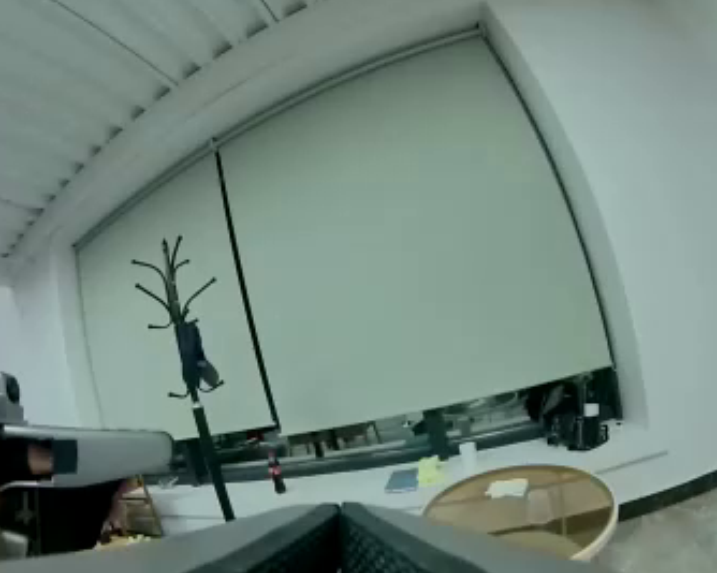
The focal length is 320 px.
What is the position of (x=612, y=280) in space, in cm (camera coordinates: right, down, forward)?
(107.5, -7.0, 120.6)

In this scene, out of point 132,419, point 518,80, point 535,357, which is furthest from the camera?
point 132,419

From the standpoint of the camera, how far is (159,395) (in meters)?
1.995

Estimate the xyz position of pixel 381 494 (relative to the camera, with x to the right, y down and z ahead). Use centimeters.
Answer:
(11.3, 93.9, 127.5)

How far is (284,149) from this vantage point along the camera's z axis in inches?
75.57

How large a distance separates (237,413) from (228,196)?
1372 mm

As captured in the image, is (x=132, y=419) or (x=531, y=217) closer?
(x=531, y=217)

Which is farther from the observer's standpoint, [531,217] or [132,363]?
[132,363]

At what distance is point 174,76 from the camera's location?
183.5cm

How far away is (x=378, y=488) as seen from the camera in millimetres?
1345

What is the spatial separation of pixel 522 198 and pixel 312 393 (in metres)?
1.454

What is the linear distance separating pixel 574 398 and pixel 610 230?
2.384 ft

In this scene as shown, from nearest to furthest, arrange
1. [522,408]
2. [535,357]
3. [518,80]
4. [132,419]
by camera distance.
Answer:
1. [535,357]
2. [518,80]
3. [522,408]
4. [132,419]

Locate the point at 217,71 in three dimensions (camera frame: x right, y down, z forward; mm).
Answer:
(-850, -1390, 1841)

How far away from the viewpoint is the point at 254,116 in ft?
6.578

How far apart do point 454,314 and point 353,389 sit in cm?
63.1

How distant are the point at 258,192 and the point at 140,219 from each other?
1125 mm

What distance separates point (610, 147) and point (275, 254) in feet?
5.678

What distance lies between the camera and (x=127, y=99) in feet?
6.043

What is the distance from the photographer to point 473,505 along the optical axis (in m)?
0.901

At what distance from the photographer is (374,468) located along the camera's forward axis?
1575 millimetres

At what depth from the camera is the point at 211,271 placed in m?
1.971

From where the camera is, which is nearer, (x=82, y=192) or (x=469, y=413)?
(x=469, y=413)
